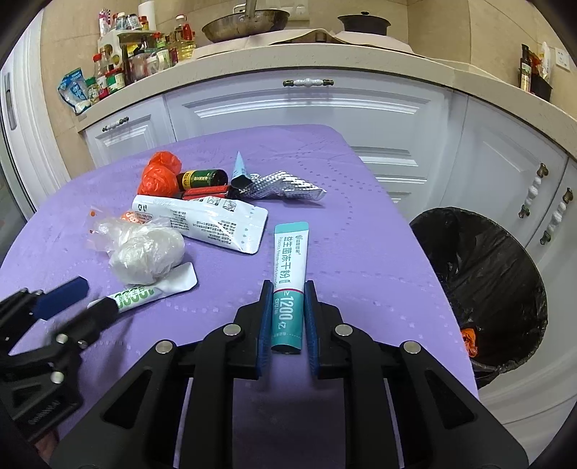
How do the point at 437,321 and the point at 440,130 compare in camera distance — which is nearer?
the point at 437,321

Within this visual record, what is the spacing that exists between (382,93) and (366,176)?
388mm

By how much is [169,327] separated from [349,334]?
0.107 metres

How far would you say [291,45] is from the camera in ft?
1.196

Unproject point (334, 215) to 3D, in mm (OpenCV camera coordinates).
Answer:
(37, -15, 180)

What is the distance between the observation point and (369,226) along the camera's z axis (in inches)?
6.64

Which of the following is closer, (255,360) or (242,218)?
(255,360)

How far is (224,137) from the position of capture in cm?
35.3

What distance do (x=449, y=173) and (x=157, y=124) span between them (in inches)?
34.06

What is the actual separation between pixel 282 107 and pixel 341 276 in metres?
0.495

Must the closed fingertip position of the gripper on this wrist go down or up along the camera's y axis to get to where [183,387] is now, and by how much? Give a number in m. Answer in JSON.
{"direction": "down", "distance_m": 0.019}

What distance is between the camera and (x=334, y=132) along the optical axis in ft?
1.152

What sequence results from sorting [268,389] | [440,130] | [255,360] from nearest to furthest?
[255,360], [268,389], [440,130]

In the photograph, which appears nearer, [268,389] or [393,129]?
[268,389]

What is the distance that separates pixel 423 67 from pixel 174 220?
61.3cm

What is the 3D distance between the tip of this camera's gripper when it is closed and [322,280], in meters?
0.022

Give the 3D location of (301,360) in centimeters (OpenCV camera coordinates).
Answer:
(0.6, 6.5, 10.0)

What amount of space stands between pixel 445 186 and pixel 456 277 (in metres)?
0.370

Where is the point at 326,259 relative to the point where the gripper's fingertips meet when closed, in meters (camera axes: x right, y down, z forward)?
(0.024, -0.019, 0.017)

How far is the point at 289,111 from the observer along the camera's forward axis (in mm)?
498

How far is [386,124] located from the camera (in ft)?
1.642

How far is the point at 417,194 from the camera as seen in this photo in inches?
25.46

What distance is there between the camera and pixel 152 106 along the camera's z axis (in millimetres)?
458

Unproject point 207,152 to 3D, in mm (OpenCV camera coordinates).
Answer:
(-125, -122, 306)

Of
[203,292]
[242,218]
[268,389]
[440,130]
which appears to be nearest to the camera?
[268,389]

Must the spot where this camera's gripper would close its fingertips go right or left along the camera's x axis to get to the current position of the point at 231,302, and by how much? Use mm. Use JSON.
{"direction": "left", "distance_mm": 36}

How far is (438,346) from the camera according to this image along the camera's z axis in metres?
0.095
